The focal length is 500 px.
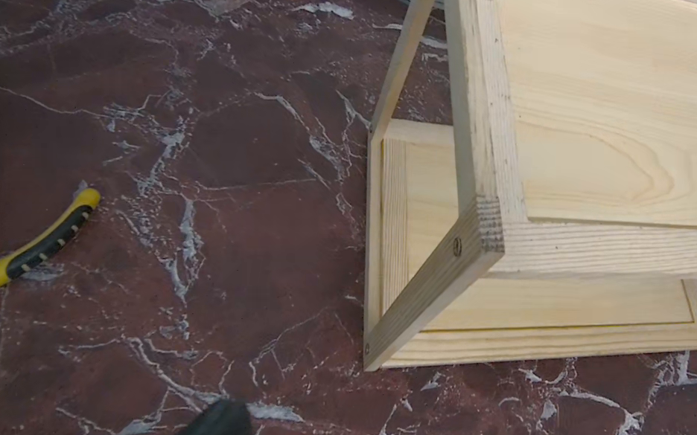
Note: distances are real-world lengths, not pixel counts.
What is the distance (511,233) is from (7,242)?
32.6cm

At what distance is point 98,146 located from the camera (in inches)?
16.12

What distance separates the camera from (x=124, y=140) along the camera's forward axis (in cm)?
41.3

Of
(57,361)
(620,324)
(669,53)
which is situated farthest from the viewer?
(620,324)

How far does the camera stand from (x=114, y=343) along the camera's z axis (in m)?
0.366

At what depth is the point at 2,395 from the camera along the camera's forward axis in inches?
13.86

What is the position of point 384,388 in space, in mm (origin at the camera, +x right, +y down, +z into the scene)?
(30, 109, 372)

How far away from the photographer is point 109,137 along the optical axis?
0.412 meters

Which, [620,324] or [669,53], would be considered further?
[620,324]

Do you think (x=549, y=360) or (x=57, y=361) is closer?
(x=57, y=361)

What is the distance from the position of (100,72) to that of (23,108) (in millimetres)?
50

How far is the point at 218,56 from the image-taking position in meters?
0.448

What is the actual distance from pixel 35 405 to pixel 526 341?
0.979ft

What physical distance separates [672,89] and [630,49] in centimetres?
3.1

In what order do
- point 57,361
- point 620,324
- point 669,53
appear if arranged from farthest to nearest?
point 620,324 > point 57,361 > point 669,53

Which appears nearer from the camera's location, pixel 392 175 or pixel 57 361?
pixel 57 361

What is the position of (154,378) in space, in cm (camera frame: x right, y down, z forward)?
(-10.8, 8.7, 36.1)

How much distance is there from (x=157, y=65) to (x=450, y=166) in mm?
244

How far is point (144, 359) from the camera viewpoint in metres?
0.365

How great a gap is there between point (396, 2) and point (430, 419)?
36.3cm

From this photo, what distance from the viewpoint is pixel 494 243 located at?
0.164 m

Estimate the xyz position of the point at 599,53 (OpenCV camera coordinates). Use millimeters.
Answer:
(129, -79, 230)

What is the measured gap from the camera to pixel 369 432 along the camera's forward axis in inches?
14.24
